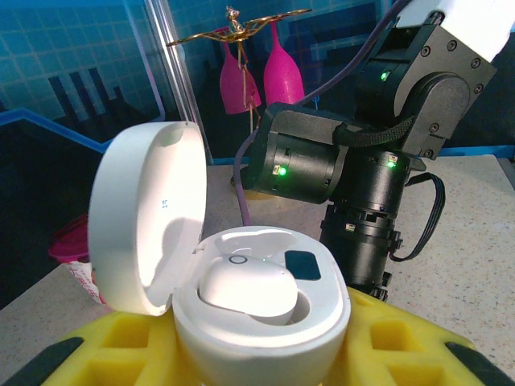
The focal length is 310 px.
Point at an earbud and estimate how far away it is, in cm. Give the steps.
Location: (256, 287)
Opposite edges: (206, 272), (296, 301)
Span in the image = √((296 − 206)² + (301 − 272)²) = 95 px
True span ≈ 2.3 cm
Distance from the camera = focal length × true span ÷ span in the image = 310 × 2.3 ÷ 95 = 7.5 cm
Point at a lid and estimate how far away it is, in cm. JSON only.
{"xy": [129, 190], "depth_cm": 6.2}
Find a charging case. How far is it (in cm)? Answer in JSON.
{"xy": [150, 259], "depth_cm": 8.9}
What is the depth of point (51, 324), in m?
0.419
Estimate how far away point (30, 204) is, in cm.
51.5
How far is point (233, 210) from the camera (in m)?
0.595
